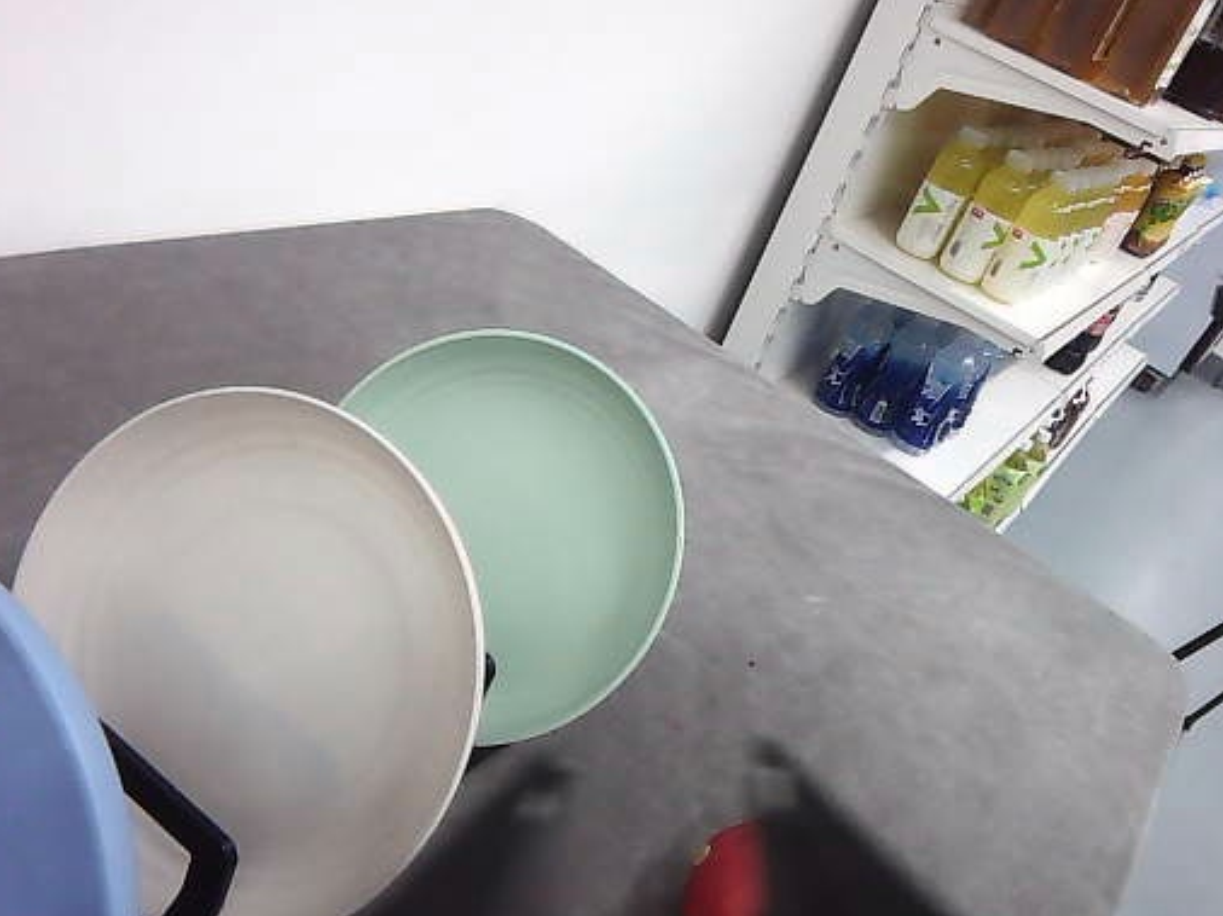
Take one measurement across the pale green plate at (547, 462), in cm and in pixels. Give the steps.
True size ≈ 19.2 cm
Opposite edges: (469, 334), (610, 689)
Size in the image = √((610 - 469)² + (689 - 334)²) = 382 px
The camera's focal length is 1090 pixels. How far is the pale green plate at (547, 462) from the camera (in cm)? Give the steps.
Distance = focal length · true size / size in the image = 1090 · 19.2 / 382 = 54.8 cm
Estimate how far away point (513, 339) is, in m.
0.547
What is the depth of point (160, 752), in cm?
43.6
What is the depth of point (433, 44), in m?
0.962
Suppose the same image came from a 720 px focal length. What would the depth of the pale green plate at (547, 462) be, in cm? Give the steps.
Distance = focal length · true size / size in the image = 720 · 19.2 / 382 = 36.2 cm
